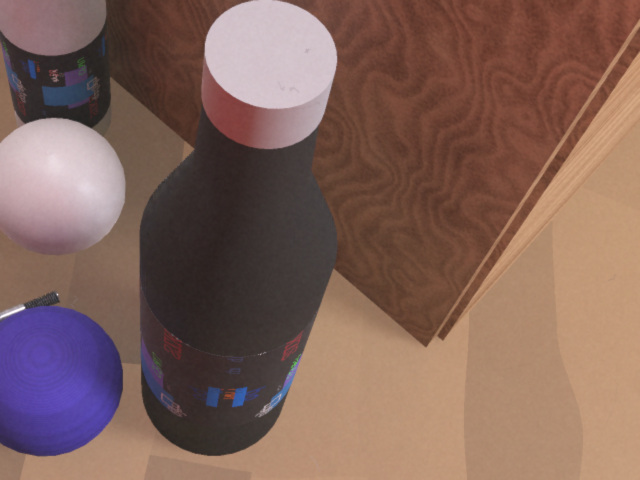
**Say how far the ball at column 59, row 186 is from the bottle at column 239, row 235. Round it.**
6 inches.

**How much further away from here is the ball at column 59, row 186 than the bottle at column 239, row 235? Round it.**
5 inches.

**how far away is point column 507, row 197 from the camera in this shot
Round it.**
14 inches.

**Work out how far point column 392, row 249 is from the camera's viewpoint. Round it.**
17 inches.

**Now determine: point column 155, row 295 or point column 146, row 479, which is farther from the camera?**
Point column 146, row 479.

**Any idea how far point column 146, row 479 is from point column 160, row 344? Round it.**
4 inches.

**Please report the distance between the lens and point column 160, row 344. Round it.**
14 inches.

